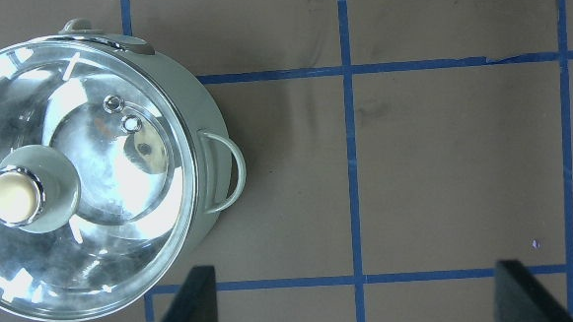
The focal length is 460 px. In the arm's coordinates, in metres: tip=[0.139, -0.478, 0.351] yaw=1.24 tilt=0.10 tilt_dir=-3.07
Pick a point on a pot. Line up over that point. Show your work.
Pot: pixel (116, 148)
Where the gripper would land: (343, 156)
Error right in the image ~ -0.235 m
Error up in the image ~ 0.017 m
Image right, in the arm's axes = (cos(yaw), sin(yaw)) = (cos(1.24), sin(1.24)) = (0.325, 0.946)
Image up, in the arm's axes = (-sin(yaw), cos(yaw)) = (-0.946, 0.325)
Move = error right * image right + error up * image up = -0.235 * (0.325, 0.946) + 0.017 * (-0.946, 0.325) = (-0.092, -0.217) m
Target = tip + move = (0.139, -0.478) + (-0.092, -0.217) = (0.047, -0.695) m
Distance to move = sqrt((-0.092)**2 + (-0.217)**2) = 0.236 m
Lined up before the move (within 0.02 m)? 0.236 >= 0.02, so no
